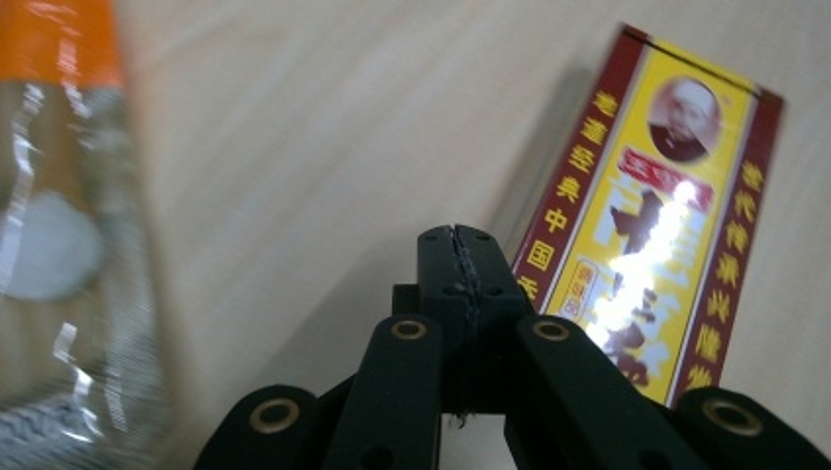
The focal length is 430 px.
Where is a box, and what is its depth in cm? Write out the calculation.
Pixel: (630, 263)
Opposite edges: (553, 172), (745, 260)
Apparent span = sqrt((745 - 553)**2 + (260 - 172)**2) = 211 px
Physical span ~ 6.5 cm
Distance = focal length * physical span / apparent span = 430 * 6.5 / 211 = 13.2 cm
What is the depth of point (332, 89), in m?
0.149
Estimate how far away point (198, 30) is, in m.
0.150
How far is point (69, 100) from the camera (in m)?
0.122
